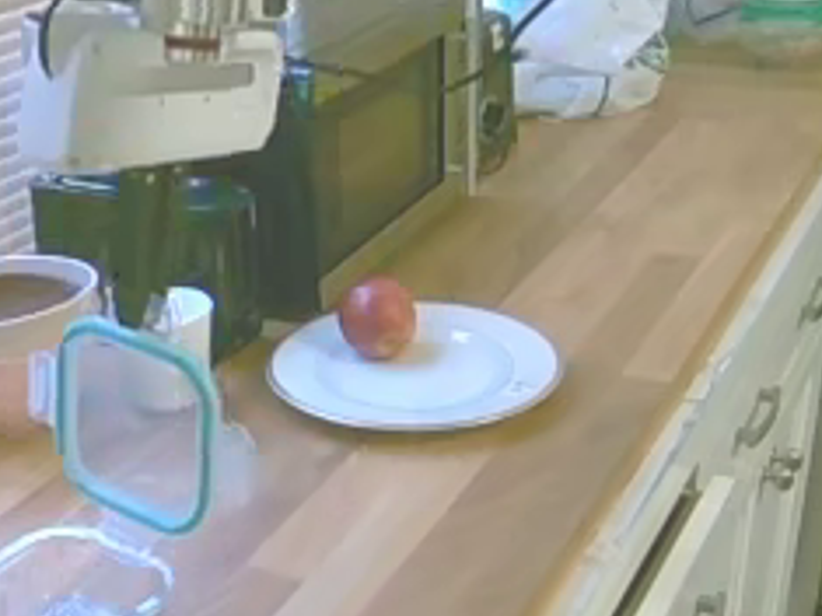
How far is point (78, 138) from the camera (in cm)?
70.0
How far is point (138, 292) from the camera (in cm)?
80.9
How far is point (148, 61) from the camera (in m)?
0.734
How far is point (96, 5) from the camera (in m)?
0.710
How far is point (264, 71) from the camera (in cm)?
82.3
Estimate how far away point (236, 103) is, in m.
0.808
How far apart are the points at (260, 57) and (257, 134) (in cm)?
4.6
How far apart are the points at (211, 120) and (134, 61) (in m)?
0.081
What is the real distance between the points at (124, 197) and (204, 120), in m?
0.064
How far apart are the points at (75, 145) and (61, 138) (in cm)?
0.8
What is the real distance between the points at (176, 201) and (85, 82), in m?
0.123
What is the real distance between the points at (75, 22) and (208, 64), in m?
0.107
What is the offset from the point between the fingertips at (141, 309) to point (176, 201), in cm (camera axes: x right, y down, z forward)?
2.2, -6.1, -2.3
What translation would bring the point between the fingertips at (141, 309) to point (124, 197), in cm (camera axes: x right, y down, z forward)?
-0.8, -6.1, -3.6
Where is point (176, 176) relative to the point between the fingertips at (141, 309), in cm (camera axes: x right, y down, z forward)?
2.2, -7.4, -3.0
